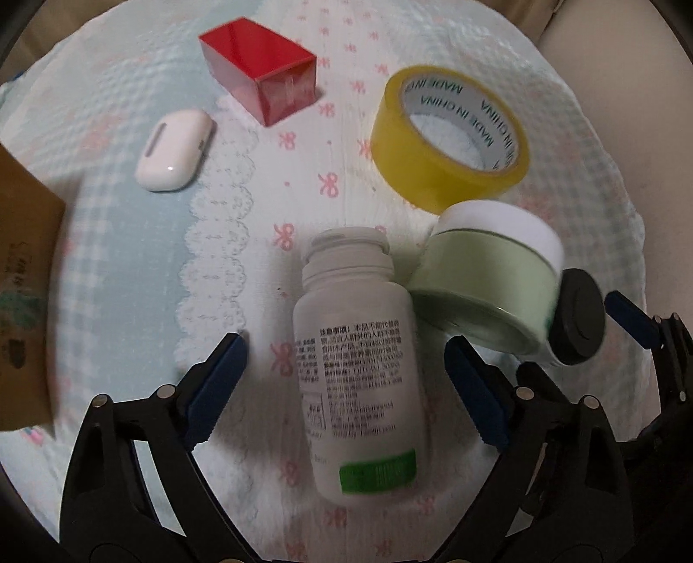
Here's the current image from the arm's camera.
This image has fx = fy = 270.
the pale checked cloth @ (129, 260) → the white earbud case @ (176, 149) length (inches) = 3
depth at the white earbud case @ (176, 149) (inches) = 5
camera range to the tilted green jar @ (489, 286) (inches) = 3
